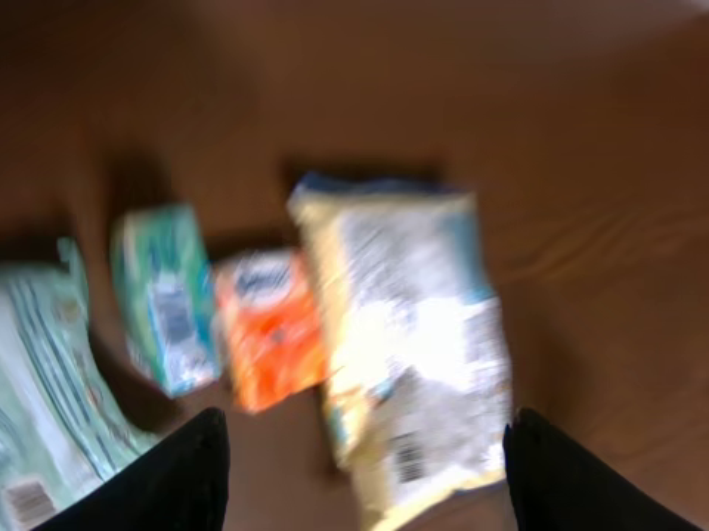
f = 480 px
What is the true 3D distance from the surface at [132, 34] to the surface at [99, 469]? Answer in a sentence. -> distance from the surface at [132, 34] to the surface at [99, 469] is roughly 20.2 centimeters
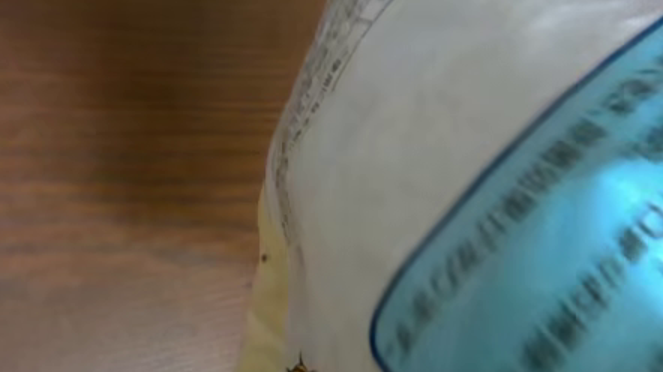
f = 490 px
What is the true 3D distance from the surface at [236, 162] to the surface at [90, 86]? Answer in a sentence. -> distance from the surface at [236, 162] to the surface at [90, 86] is roughly 8.4 centimeters
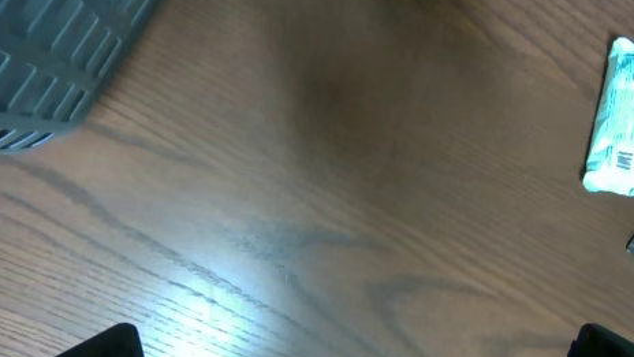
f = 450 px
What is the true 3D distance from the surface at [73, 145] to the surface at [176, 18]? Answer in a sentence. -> distance from the surface at [73, 145] to the surface at [176, 18] is roughly 11.6 centimeters
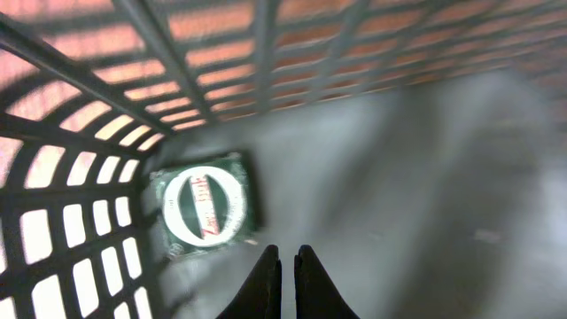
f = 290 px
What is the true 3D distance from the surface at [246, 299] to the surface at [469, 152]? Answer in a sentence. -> distance from the surface at [246, 299] to the surface at [469, 152] is roughly 27.1 centimeters
